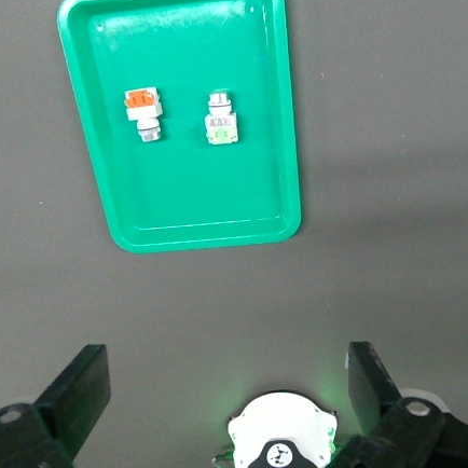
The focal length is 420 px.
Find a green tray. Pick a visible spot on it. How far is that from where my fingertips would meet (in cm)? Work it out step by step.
Where the fingertips would meet: pixel (230, 371), depth ≈ 16.4 cm
Green tray: pixel (190, 37), depth ≈ 50.9 cm
Forward = object depth − fingertip depth = 50.9 − 16.4 = 34.5 cm
Right of the fingertips ≈ -7.1 cm
Down from the fingertips ≈ -27.8 cm
Straight-line distance = √(forward² + right² + down²) = √(34.5² + (-7.1)² + (-27.8)²) = 44.9 cm
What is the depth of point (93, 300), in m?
0.654
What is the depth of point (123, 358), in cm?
69.3
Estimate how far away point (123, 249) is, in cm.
61.9
